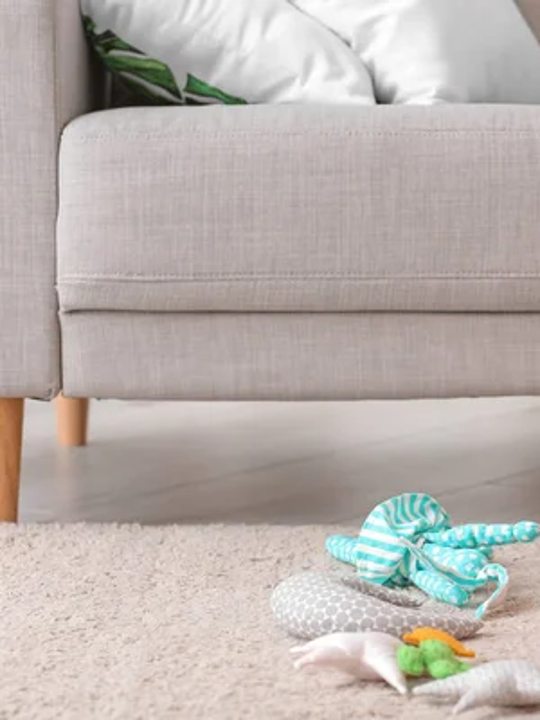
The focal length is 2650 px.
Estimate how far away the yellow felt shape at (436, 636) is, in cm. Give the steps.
Edge pixels: (402, 635), (475, 653)
Actual span ≈ 6.5 cm
Span in pixels = √((475 - 402)² + (653 - 635)²) = 75 px
Depth = focal length × actual span / span in pixels = 2650 × 6.5 / 75 = 229.7 cm
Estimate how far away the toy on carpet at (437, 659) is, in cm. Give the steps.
Edge pixels: (397, 663), (468, 664)
Actual span ≈ 5.9 cm
Span in pixels = √((468 - 397)² + (664 - 663)²) = 71 px
Depth = focal length × actual span / span in pixels = 2650 × 5.9 / 71 = 220.2 cm
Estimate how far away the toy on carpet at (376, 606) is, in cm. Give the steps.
Edge pixels: (277, 624), (480, 620)
Actual span ≈ 17.9 cm
Span in pixels = √((480 - 277)² + (624 - 620)²) = 203 px
Depth = focal length × actual span / span in pixels = 2650 × 17.9 / 203 = 233.7 cm
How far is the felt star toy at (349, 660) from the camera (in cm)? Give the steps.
Edge pixels: (289, 651), (407, 681)
Actual span ≈ 10.2 cm
Span in pixels = √((407 - 289)² + (681 - 651)²) = 122 px
Depth = focal length × actual span / span in pixels = 2650 × 10.2 / 122 = 221.6 cm
